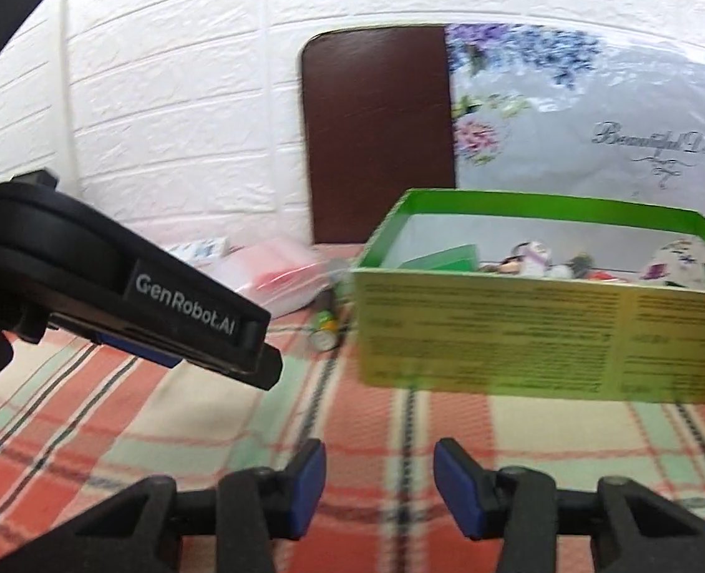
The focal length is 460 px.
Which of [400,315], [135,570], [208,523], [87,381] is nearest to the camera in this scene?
[135,570]

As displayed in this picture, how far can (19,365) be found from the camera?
11.80 inches

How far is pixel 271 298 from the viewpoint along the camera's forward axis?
329 mm

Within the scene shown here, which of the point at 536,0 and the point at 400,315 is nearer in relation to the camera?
the point at 400,315

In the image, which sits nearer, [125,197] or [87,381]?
[87,381]

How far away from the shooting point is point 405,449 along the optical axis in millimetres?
195

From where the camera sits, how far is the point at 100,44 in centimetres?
51.9

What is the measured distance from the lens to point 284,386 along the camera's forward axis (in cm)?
25.1

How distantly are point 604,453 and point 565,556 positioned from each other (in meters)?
0.072

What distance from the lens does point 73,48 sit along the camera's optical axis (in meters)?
0.527

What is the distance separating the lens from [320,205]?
0.534m

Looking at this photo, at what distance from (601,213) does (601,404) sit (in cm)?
21.8

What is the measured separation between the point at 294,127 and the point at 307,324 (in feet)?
0.967

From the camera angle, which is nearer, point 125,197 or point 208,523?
point 208,523

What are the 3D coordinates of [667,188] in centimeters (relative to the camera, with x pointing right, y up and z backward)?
(35.3, 12.4, -43.2)

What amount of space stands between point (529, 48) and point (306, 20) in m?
0.250

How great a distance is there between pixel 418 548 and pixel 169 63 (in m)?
0.596

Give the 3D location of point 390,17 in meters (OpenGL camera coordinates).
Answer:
(0.036, 0.304, -0.459)

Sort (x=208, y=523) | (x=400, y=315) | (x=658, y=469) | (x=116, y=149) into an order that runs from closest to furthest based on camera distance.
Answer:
(x=208, y=523) < (x=658, y=469) < (x=400, y=315) < (x=116, y=149)

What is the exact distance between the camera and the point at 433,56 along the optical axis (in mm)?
448

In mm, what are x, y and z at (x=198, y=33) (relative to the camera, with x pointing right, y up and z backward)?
(-195, 321, -499)

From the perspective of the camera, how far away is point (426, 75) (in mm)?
455

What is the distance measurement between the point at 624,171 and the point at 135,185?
614mm
